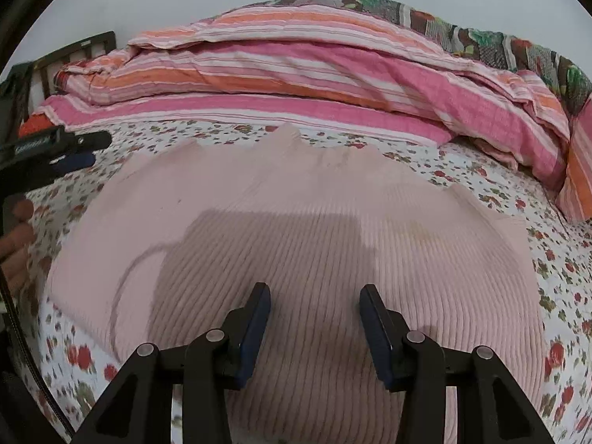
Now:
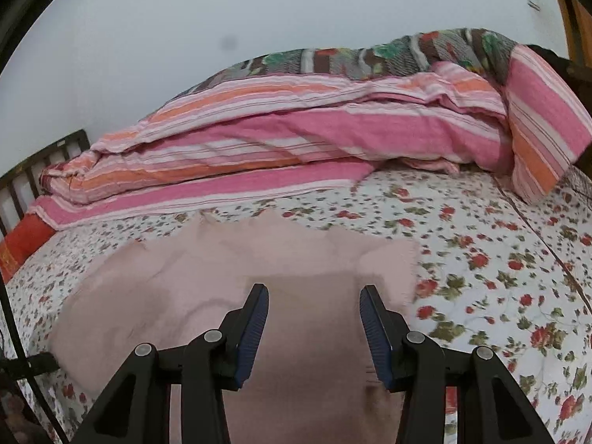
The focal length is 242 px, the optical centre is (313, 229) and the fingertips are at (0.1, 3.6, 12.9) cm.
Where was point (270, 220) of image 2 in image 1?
[373, 157]
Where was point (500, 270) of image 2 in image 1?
[562, 267]
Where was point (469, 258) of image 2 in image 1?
[544, 250]
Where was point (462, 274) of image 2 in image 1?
[545, 261]
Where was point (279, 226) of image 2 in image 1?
[387, 166]
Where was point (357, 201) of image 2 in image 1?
[447, 166]
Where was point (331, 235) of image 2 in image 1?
[456, 192]
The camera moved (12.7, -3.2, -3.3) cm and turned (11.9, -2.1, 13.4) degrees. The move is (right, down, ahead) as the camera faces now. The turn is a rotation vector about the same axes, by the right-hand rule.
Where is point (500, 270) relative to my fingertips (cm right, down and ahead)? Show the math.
Same point in image 1: (562, 267)
Lens distortion: too large to triangulate
Estimated depth ≈ 18.4 cm
Right of the camera ≈ 18.3 cm
Down from the camera ≈ 4.0 cm
From the fingertips = (right, down, depth) - fingertips = (18.3, 4.0, 18.4) - (0.1, 3.6, 12.9) = (18.2, 0.4, 5.5) cm
Is that point where the fingertips would close? no
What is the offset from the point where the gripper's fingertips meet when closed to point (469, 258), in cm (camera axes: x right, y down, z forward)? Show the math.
Same point in image 1: (544, 250)
Lens distortion: too large to triangulate
Estimated depth ≈ 20.7 cm
Right of the camera ≈ 15.7 cm
Down from the camera ≈ 2.9 cm
From the fingertips = (right, down, depth) - fingertips = (15.7, 2.9, 20.7) - (0.1, 3.6, 12.9) = (15.6, -0.7, 7.8) cm
Is that point where the fingertips would close? no
